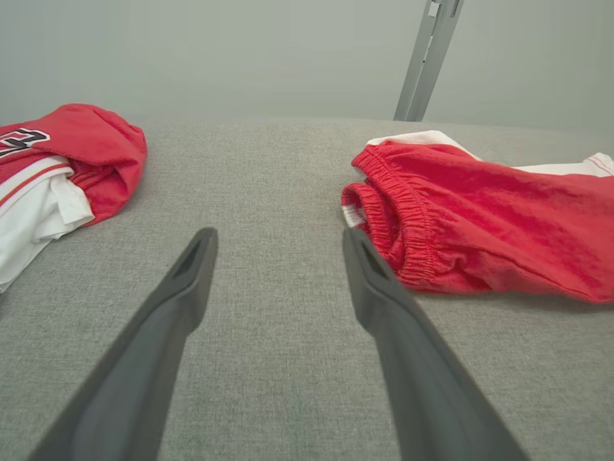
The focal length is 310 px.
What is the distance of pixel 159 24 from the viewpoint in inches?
22.74

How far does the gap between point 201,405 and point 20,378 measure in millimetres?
98

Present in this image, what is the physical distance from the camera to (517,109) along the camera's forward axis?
819mm

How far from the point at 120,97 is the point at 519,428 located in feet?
2.70

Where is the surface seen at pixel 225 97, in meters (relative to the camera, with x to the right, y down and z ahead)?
(-0.186, -0.307, 0.692)

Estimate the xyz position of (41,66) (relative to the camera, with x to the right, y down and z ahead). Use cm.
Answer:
(-57.0, -35.4, 58.5)

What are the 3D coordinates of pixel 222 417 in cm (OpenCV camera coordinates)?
(-4.1, 9.1, 14.9)

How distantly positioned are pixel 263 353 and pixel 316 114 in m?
0.68

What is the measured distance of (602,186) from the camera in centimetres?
23.8

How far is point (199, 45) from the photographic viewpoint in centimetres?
61.5

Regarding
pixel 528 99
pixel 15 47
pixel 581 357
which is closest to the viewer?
pixel 581 357

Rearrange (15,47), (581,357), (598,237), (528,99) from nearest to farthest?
(581,357) < (598,237) < (15,47) < (528,99)

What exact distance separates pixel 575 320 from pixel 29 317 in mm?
337

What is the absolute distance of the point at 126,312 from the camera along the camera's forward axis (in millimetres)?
176

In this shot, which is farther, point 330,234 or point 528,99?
point 528,99

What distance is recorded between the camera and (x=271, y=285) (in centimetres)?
20.2

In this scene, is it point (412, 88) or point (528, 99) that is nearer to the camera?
point (412, 88)

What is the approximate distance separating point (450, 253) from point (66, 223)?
256 mm

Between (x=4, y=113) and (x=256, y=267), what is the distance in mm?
854

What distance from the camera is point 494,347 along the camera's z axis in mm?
193

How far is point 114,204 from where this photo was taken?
0.23 m

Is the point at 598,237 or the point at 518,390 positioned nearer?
the point at 518,390

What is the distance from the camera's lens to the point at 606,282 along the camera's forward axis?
0.21m
